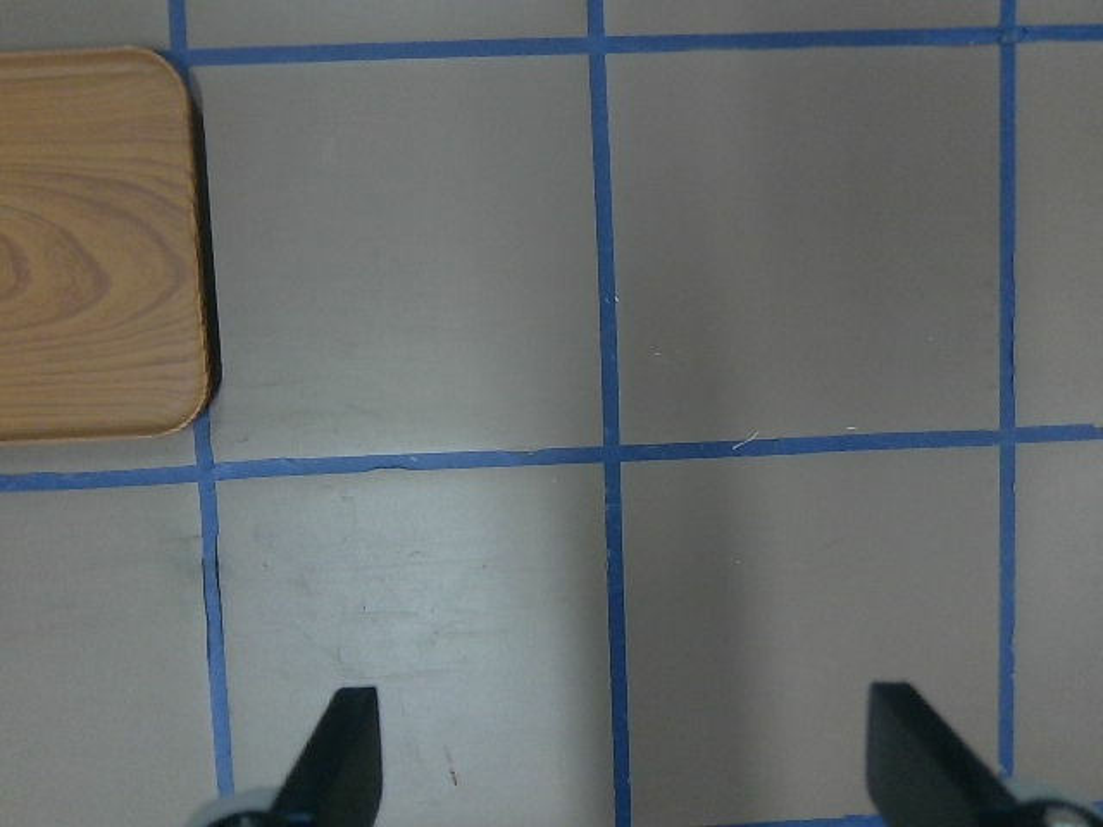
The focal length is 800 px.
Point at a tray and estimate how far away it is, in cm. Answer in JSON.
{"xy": [87, 242], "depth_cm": 46.2}
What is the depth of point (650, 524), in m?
0.482
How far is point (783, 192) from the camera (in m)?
0.473
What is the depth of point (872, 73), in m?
0.470
